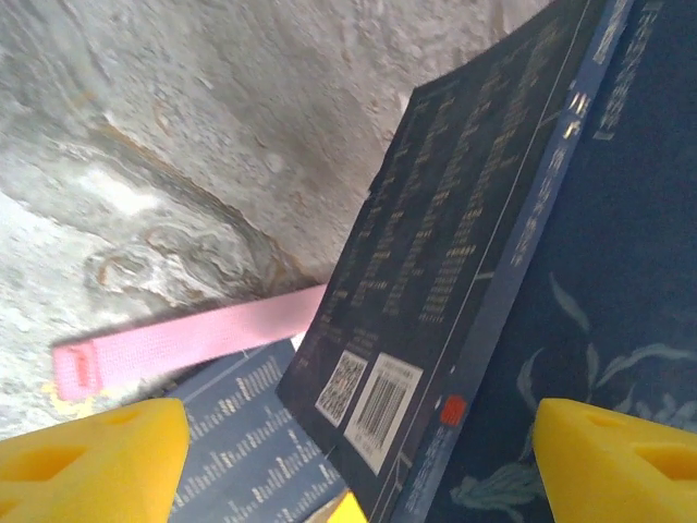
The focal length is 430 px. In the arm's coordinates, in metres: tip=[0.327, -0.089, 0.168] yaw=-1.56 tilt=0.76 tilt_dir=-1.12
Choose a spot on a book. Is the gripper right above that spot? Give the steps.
Book: at (381, 381)
Where the gripper would land: (154, 299)
Error right in the picture ≈ 0.027 m
Error up in the picture ≈ -0.006 m
Picture right, in the arm's axes = (cos(yaw), sin(yaw)) = (cos(-1.56), sin(-1.56)) = (0.011, -1.000)
Picture up, in the arm's axes = (-sin(yaw), cos(yaw)) = (1.000, 0.011)
Move = error right × picture right + error up × picture up = 0.027 × (0.011, -1.000) + (-0.006) × (1.000, 0.011) = (-0.006, -0.027) m
Target = tip + move = (0.327, -0.089) + (-0.006, -0.027) = (0.321, -0.116) m
Distance to move = √((-0.006)² + (-0.027)²) = 0.028 m
Lined up (within 0.02 m)? 0.028 ≥ 0.02, so no
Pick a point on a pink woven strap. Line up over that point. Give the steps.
Pink woven strap: at (98, 364)
Where the gripper would land: (154, 299)
Error right in the picture ≈ -0.027 m
Error up in the picture ≈ -0.028 m
Picture right, in the arm's axes = (cos(yaw), sin(yaw)) = (cos(-1.56), sin(-1.56)) = (0.011, -1.000)
Picture up, in the arm's axes = (-sin(yaw), cos(yaw)) = (1.000, 0.011)
Move = error right × picture right + error up × picture up = -0.027 × (0.011, -1.000) + (-0.028) × (1.000, 0.011) = (-0.028, 0.027) m
Target = tip + move = (0.327, -0.089) + (-0.028, 0.027) = (0.299, -0.062) m
Distance to move = √((-0.028)² + 0.027²) = 0.039 m
Already lined up (within 0.02 m)? 0.039 ≥ 0.02, so no
